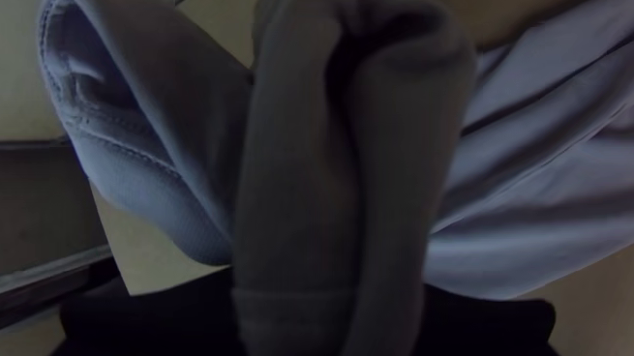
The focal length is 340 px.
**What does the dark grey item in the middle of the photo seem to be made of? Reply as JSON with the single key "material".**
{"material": "fabric"}

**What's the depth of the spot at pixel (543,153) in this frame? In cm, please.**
20.1 cm.

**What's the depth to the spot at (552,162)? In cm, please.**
20.2 cm.

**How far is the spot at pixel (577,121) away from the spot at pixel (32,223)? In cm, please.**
71.5 cm.

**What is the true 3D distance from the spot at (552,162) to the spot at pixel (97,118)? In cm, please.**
26.6 cm.

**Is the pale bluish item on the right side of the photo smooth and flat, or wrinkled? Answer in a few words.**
Wrinkled, with loose folds

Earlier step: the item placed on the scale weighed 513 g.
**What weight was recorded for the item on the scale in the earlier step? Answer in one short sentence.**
The recorded weight was 513 g.

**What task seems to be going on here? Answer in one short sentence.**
The gripper seems to be handling some clothes or other fabric items.

